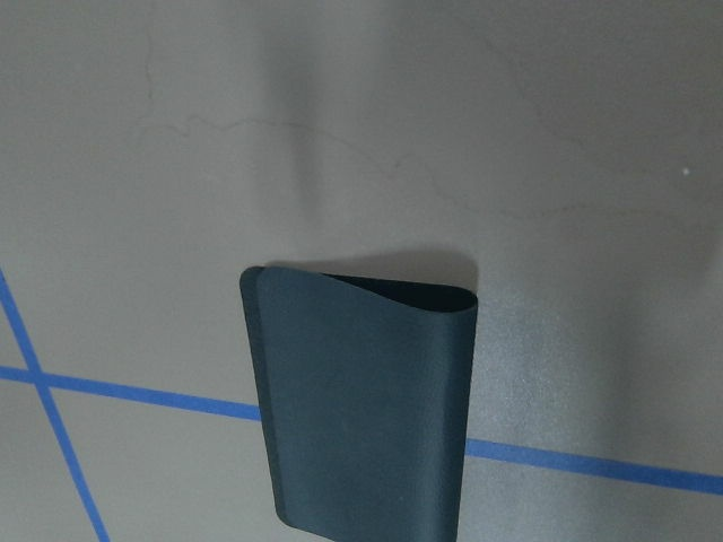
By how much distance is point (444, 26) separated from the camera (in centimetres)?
15.8

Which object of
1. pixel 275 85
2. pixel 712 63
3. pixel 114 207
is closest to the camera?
pixel 712 63

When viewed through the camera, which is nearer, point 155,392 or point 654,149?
point 654,149

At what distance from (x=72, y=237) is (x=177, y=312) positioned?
0.059 m

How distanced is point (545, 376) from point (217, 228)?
0.472 feet

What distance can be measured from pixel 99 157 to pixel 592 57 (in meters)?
0.187

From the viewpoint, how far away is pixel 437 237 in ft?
0.621

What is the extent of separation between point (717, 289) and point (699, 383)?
38 mm

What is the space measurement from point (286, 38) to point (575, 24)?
90 mm

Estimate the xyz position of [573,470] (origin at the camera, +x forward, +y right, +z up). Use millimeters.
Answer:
(219, 89, -85)

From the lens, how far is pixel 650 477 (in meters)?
0.210

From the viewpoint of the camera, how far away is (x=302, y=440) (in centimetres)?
24.6

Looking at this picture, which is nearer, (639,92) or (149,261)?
(639,92)

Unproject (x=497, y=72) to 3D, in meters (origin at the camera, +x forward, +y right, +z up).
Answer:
(0.160, 0.042, 0.060)

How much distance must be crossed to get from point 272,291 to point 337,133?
0.072 m

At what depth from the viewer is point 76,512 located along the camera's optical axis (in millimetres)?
347

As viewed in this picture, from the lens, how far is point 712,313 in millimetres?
174

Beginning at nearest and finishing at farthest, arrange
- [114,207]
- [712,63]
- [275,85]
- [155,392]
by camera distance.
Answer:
[712,63], [275,85], [114,207], [155,392]

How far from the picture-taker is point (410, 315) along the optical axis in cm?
18.8

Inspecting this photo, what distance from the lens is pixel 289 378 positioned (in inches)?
9.12

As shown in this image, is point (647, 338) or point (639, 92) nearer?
point (639, 92)

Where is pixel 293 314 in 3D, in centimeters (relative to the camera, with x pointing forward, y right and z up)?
(21.6, -2.8, -1.9)

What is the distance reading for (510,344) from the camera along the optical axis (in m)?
0.201
